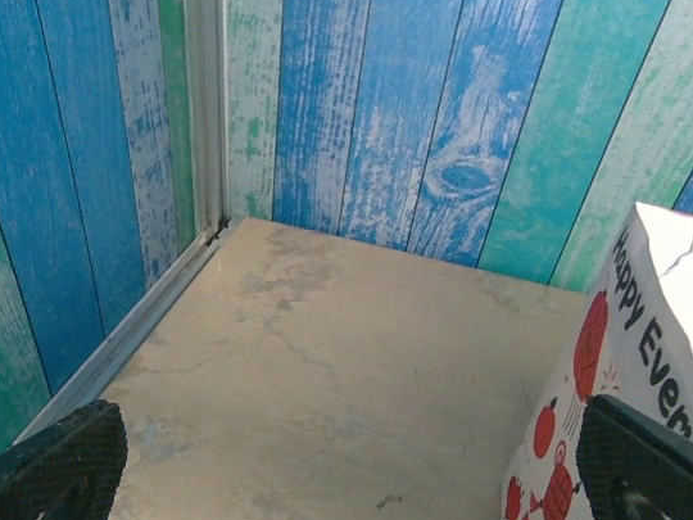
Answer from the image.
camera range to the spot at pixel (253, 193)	68.4 cm
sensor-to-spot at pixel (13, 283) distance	38.7 cm
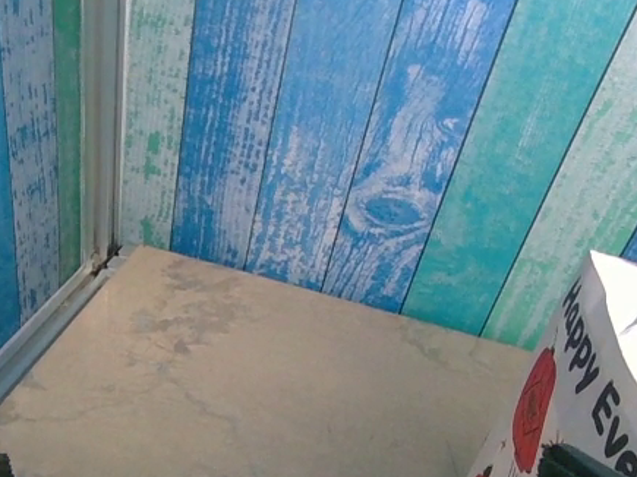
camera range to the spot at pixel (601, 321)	23.1 cm
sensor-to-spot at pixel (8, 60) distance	44.2 cm
